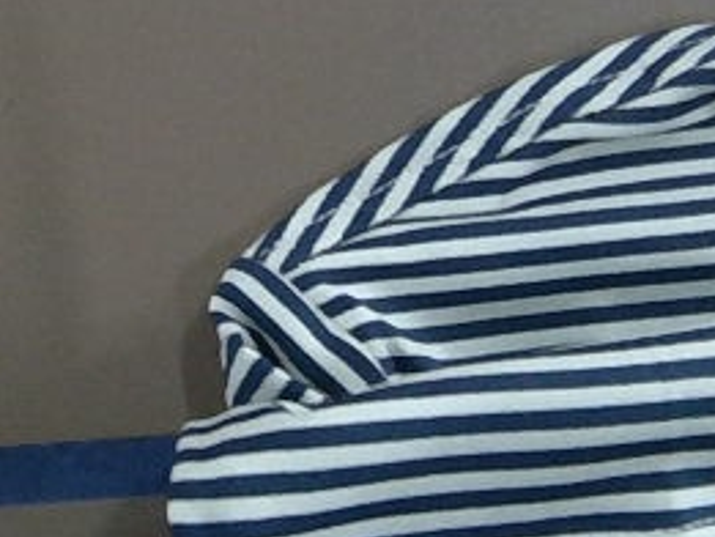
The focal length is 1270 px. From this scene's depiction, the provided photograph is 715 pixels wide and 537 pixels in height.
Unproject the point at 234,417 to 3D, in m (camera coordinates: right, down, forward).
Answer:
(-0.020, 0.024, 0.212)

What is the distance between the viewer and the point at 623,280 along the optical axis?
23.8cm

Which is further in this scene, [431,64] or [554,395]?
[431,64]

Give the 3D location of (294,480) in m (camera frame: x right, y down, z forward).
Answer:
(-0.010, 0.034, 0.210)

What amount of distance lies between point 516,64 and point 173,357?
85mm

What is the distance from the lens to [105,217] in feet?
0.750

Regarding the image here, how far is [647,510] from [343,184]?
74 millimetres

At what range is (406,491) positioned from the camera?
21.4 centimetres

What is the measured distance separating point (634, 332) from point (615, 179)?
2.8 centimetres

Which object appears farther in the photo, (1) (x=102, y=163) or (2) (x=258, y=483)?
(1) (x=102, y=163)

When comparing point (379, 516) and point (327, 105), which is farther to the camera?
point (327, 105)

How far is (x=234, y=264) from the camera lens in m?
0.225

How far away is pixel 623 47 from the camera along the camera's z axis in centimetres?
24.5

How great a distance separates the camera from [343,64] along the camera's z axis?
0.240 meters

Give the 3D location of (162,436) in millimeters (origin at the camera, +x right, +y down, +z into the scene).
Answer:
(-34, 30, 226)

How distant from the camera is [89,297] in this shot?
22.6 cm

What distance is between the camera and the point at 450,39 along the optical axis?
0.801 feet

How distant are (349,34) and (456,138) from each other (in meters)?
0.028

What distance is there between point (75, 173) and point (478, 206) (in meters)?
0.074

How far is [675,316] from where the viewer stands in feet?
0.790

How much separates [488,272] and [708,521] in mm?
53
